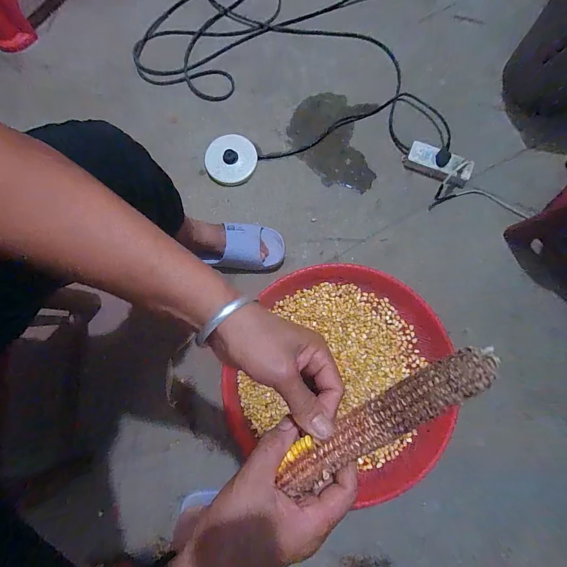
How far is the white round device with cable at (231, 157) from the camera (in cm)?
78.2
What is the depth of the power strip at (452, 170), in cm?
76.8
